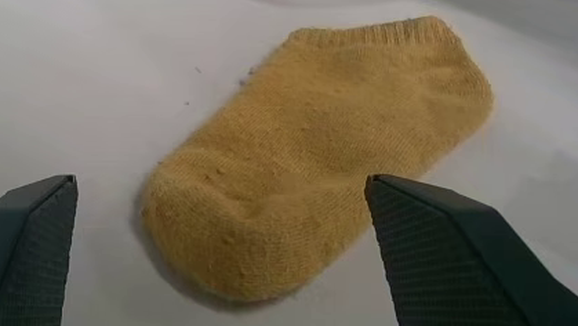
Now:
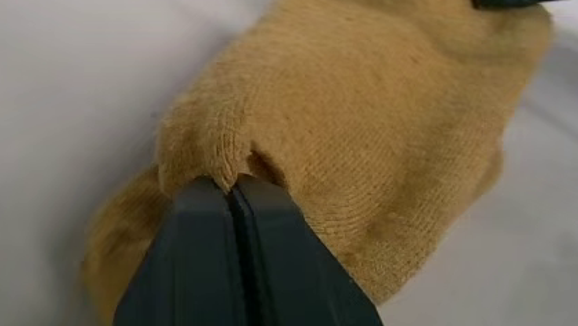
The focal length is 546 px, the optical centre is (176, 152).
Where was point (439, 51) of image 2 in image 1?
moved
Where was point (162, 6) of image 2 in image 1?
[185, 19]
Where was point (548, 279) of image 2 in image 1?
[540, 190]
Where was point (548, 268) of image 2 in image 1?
[540, 181]
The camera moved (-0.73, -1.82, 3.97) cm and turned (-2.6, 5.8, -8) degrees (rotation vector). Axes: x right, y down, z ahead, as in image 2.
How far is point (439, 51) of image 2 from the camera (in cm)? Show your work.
Same point in image 1: it moved, so can't triangulate
Depth ≈ 17.7 cm
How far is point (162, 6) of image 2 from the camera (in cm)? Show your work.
Same point in image 1: (185, 19)
Lens distortion: small
With the camera's turn undone = (185, 19) rotated by (2.6, -5.8, 8) degrees = (150, -9)
Shift in y = -9 - 6 = -15 px
Pixels from centre = -9 - 152 = -161 px
Depth = (focal length * move down - pixels from centre * move ahead) / shift = (546 * (-1.82) - (-161) * 3.97) / (-15) = (-993.72 - (-639.17)) / (-15) = -354.55 / (-15) = 23.6 cm
